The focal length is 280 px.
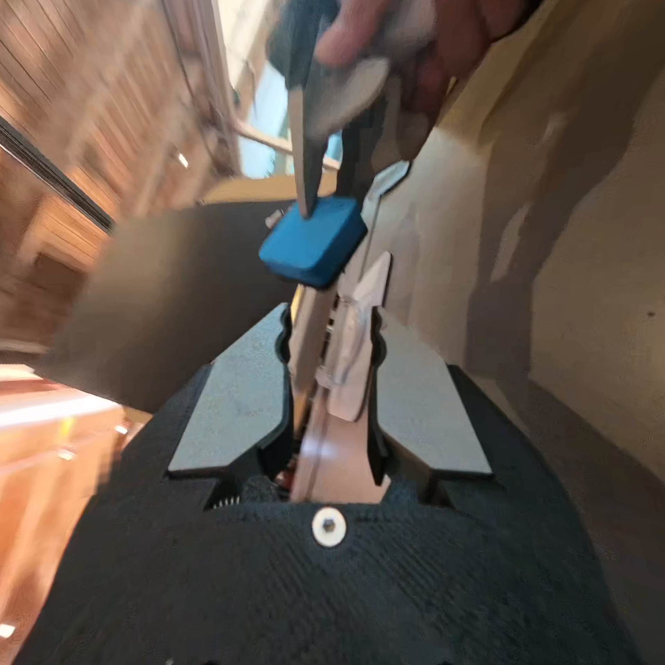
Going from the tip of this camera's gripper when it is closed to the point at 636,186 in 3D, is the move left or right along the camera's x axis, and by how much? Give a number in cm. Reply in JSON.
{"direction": "right", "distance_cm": 10.9}

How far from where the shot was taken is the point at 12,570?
3.069 m

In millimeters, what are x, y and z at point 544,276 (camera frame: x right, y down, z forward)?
(97, -25, 127)

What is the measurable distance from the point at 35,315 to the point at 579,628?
4359mm

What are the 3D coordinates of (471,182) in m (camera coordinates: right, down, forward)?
(0.108, -0.117, 0.218)

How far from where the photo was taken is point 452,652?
38 mm

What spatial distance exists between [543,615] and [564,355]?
9.6 cm

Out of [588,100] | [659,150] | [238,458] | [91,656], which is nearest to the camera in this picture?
[91,656]

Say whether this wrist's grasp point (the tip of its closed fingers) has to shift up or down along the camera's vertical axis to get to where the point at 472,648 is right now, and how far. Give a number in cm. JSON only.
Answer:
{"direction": "down", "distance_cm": 5.7}

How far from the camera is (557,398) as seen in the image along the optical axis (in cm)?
10.6

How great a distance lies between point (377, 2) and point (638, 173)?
0.441 feet

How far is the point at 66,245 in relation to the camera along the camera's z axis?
3132 millimetres

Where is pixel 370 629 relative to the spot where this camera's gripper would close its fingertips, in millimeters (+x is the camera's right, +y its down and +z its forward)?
(6, 56, -113)

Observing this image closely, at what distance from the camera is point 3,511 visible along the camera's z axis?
10.185ft

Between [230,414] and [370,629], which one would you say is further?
[230,414]

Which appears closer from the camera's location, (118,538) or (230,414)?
(118,538)

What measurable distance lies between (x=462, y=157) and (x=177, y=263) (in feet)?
1.163

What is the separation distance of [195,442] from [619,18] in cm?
24.5

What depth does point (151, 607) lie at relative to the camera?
1.61 inches

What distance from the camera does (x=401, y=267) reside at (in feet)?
1.047

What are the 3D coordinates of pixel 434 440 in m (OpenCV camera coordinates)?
(0.025, 0.027, 0.069)

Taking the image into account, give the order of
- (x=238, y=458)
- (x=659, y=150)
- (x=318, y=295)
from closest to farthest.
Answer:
1. (x=238, y=458)
2. (x=659, y=150)
3. (x=318, y=295)

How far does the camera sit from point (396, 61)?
0.513 feet

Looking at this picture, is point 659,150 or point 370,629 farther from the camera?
point 659,150

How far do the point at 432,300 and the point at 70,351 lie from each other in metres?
0.492

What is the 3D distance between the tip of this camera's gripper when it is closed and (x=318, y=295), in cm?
11.9

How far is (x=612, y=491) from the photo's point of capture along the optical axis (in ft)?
0.270
